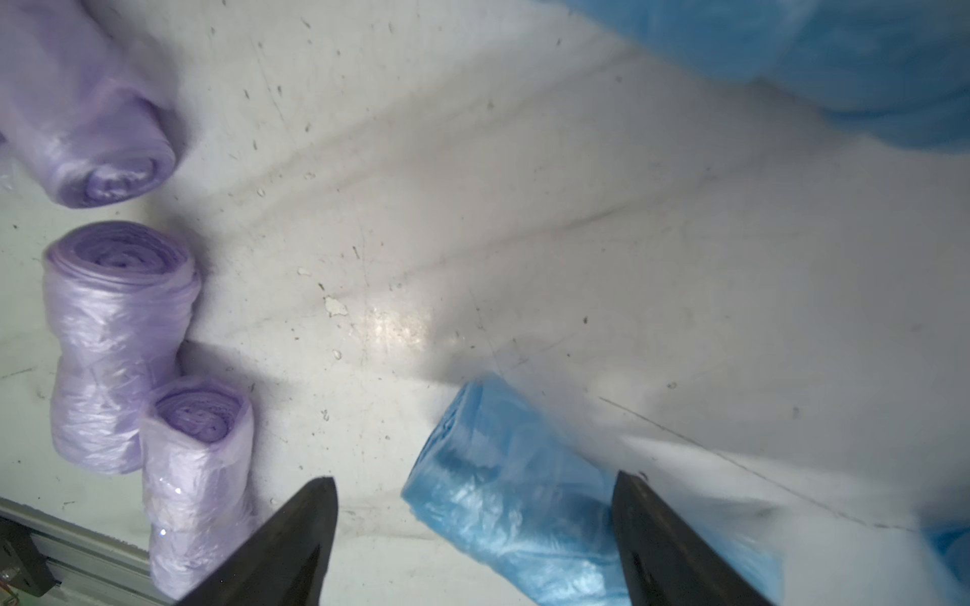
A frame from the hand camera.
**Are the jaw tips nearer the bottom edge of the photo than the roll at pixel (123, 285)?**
Yes.

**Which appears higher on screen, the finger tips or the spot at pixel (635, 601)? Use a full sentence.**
In the camera image, the finger tips appear higher than the spot at pixel (635, 601).

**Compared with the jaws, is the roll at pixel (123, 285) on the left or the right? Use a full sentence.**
To reach the roll at pixel (123, 285), the hand has to go left.

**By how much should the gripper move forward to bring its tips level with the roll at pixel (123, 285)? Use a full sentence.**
Moving straight along its axis, the tool tip reaches the level of the roll at pixel (123, 285) after 3.1 cm.

